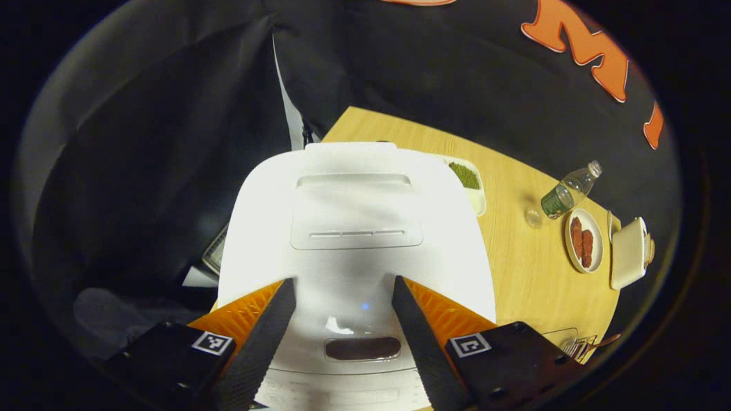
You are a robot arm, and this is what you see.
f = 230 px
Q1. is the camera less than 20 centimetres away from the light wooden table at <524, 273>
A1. No.

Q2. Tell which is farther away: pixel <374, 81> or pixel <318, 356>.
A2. Pixel <374, 81>.

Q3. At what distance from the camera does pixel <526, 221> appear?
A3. ~40.6 centimetres.

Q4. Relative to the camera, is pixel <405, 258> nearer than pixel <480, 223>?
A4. Yes.

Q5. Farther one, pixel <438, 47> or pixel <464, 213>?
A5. Pixel <438, 47>.

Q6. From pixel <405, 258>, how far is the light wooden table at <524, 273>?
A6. ~34.0 centimetres.

